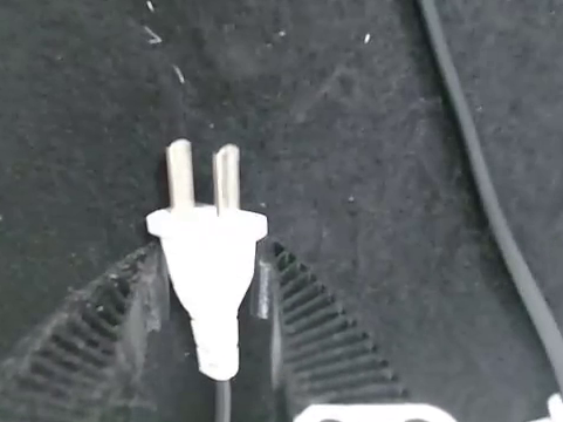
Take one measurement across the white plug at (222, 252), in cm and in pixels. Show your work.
Real size ≈ 2.2 cm
Edges: (168, 273), (263, 238)
Apparent size = √((263 − 168)² + (273 − 238)²) = 101 px
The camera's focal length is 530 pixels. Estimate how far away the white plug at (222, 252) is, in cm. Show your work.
Depth = focal length × real size ÷ apparent size = 530 × 2.2 ÷ 101 = 11.5 cm
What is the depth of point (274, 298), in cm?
10.4
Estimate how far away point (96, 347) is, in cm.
9.1
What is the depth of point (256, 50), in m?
0.11
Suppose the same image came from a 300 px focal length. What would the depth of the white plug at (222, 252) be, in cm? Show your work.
Depth = focal length × real size ÷ apparent size = 300 × 2.2 ÷ 101 = 6.5 cm
